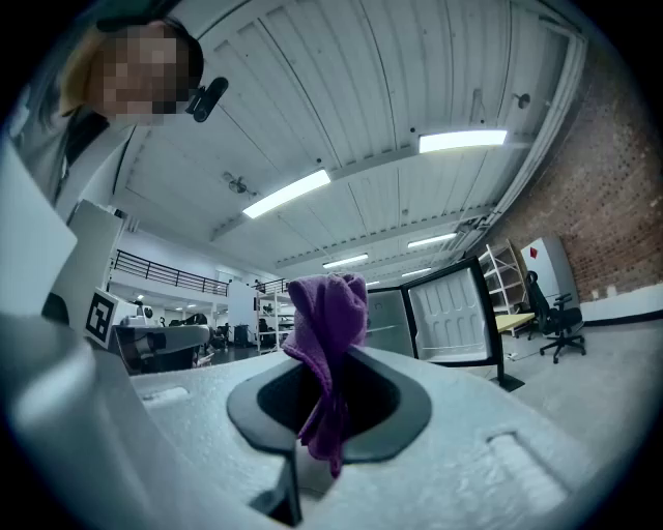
For this image, determine the depth of pixel 276,267.
4.14 m.
Quick sanity check: pixel 378,204 more than 2 m out from the camera? (Y/N)
Y.
distance camera the cloth at 326,342
0.09 m.
Does pixel 444,246 or pixel 440,288 sit farther from the camera?
Pixel 444,246.
How distant is the cloth at 326,342 from pixel 230,201?
2.62 m.
Which one is more distant from the lens: pixel 228,164 or pixel 473,210?
Pixel 473,210.
Less than 1.1 m between the lens and pixel 230,201? (Y/N)
N.
